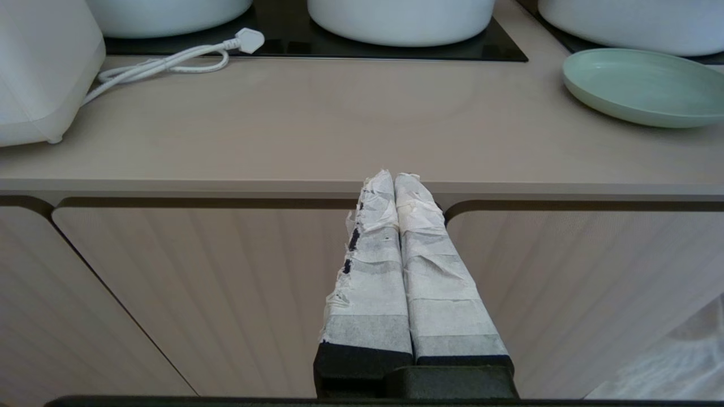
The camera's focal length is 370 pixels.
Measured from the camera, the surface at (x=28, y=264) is 454 millimetres away.
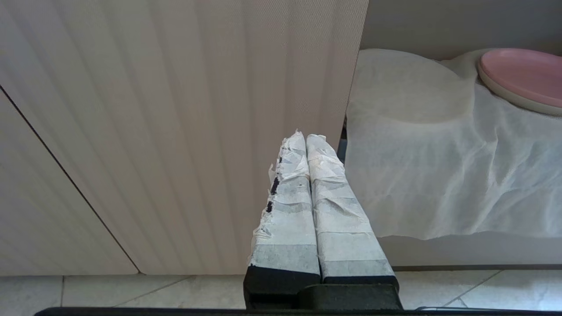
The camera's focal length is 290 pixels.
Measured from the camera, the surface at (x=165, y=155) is 412 millimetres away.
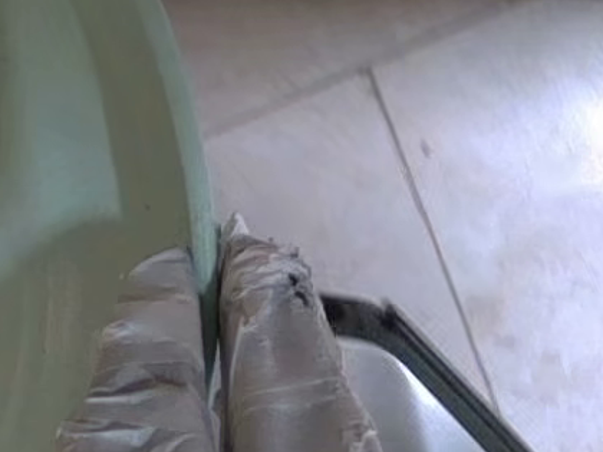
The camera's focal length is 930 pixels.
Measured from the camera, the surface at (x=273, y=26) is 651 millimetres away.
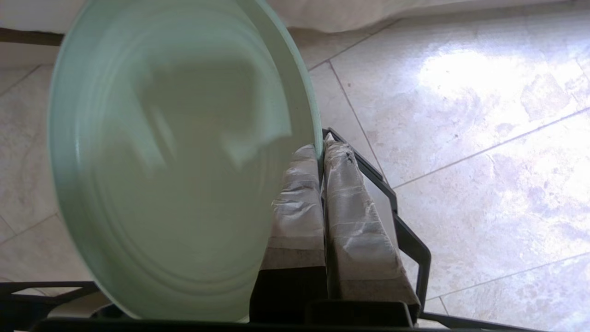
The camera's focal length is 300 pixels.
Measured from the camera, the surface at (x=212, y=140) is 186 millimetres away.
